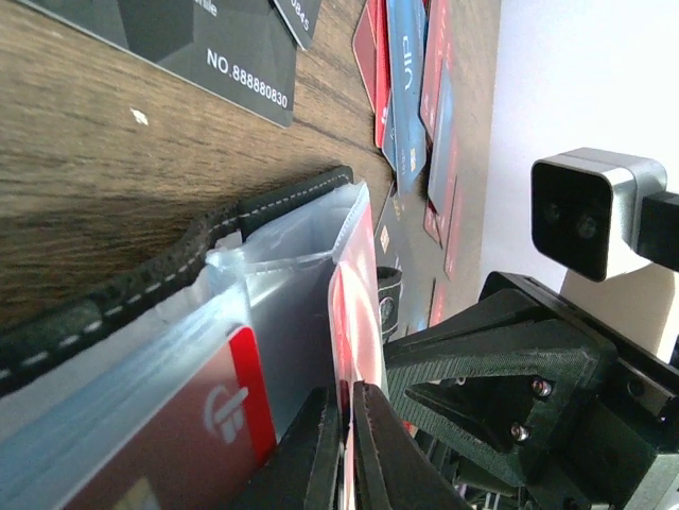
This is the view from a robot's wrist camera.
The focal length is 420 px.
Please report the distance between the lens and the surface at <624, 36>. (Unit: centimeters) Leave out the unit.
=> 58.6
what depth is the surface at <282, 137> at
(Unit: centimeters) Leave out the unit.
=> 9.8
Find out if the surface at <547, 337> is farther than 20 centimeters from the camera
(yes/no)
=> No.
